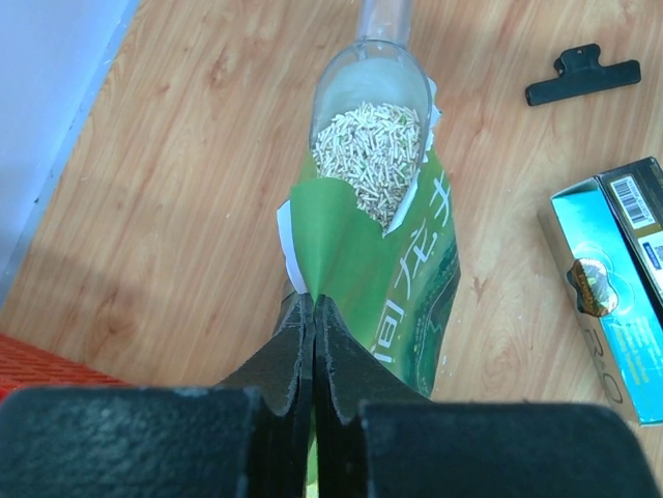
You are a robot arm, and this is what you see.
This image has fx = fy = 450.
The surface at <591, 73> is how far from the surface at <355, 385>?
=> 47cm
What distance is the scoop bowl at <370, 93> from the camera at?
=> 21cm
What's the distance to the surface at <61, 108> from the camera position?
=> 55cm
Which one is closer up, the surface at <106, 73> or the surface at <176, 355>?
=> the surface at <176, 355>
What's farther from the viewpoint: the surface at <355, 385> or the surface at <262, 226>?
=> the surface at <262, 226>
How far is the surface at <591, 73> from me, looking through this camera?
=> 43cm
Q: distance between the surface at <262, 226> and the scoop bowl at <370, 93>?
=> 28cm
